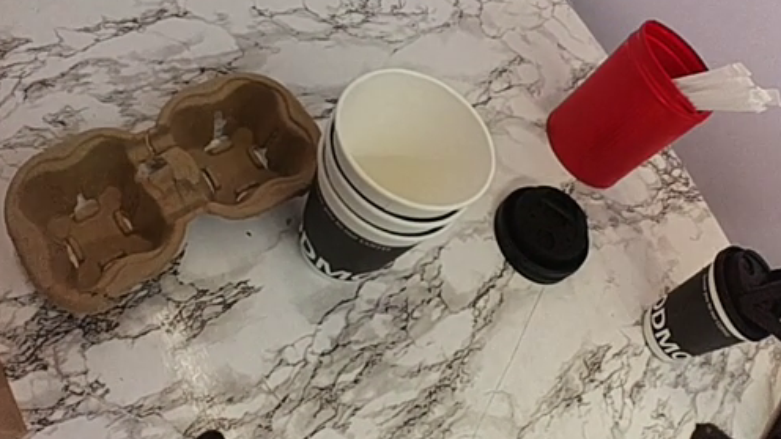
Operator: If the black lid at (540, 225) were slid to the red cup, which way would it move in the image, down or up?
Robot: Up
Operator: The gripper's maximum opening is 4.8cm. Is the red cup too wide to go between the fingers?
Robot: Yes
